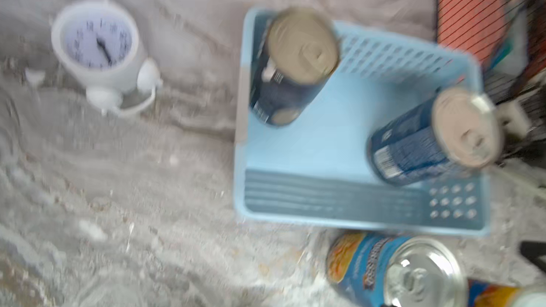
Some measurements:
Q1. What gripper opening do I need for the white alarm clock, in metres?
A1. Just about 0.081 m.

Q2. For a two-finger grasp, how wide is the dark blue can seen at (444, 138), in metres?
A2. Around 0.074 m, I'd say.

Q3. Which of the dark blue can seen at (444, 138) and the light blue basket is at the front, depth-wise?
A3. The dark blue can, I think.

